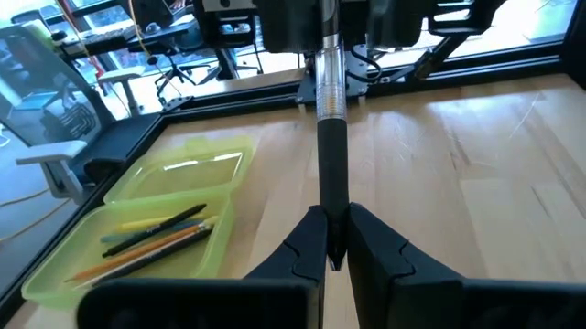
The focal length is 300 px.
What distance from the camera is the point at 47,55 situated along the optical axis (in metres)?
1.478

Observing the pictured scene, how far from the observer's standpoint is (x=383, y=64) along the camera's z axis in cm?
57.3

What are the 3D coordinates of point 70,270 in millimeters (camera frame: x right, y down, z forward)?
(-292, 134, 381)

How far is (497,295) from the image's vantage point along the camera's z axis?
3.4 cm

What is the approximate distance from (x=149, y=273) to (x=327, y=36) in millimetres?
352

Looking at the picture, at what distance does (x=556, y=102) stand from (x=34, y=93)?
186.5cm

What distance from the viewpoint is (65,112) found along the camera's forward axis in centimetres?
148.4

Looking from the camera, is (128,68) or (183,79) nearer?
(128,68)

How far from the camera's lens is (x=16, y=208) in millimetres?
2204

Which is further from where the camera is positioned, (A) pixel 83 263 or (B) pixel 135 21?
(B) pixel 135 21

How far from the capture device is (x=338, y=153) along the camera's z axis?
101mm

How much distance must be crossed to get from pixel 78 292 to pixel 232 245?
0.587 feet

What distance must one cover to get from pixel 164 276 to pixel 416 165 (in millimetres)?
335

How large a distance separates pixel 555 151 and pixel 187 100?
64.7 cm

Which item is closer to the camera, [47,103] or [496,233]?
[496,233]

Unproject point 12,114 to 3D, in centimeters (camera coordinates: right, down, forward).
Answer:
(-121.3, -22.8, 125.7)

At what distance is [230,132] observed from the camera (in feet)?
1.814

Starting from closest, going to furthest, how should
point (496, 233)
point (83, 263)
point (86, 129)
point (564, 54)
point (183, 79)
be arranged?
point (496, 233)
point (83, 263)
point (564, 54)
point (86, 129)
point (183, 79)

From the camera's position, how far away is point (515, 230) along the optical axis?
28.3 centimetres

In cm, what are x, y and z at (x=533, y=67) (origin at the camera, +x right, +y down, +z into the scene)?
(36.6, -15.5, 45.1)

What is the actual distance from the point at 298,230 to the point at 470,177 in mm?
329

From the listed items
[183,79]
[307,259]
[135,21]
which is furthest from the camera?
[183,79]

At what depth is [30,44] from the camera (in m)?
1.418
